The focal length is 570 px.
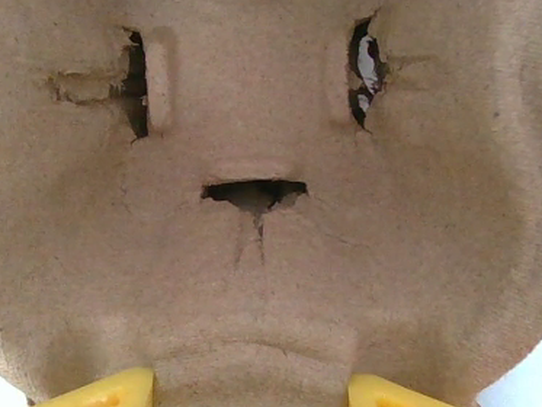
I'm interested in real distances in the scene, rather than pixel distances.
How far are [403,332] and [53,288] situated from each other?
2.28 inches

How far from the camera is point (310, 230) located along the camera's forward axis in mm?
109

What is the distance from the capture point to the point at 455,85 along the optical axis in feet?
0.295

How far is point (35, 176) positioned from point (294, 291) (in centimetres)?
4.7

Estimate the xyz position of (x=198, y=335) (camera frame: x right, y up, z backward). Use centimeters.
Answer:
(-1.1, -2.0, -9.0)

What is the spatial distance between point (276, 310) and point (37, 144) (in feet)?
0.158

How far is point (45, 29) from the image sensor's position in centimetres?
9.3

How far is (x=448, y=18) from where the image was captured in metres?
0.090

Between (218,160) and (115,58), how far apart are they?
0.031m

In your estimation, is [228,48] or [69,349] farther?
[228,48]

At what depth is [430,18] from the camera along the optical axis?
94 mm

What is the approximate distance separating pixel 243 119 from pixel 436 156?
1.79 inches

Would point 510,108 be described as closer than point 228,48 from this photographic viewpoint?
Yes

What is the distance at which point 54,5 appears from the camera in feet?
0.311

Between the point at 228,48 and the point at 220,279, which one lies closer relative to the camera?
the point at 220,279

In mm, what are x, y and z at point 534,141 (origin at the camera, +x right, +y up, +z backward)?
(37, 9, -81)

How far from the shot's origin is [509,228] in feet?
0.281

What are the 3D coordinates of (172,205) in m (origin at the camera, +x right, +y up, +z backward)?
(-0.020, 0.000, -0.114)

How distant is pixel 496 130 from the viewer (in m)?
0.084

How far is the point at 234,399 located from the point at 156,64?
0.070 meters

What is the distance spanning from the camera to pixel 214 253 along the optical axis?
0.103 metres
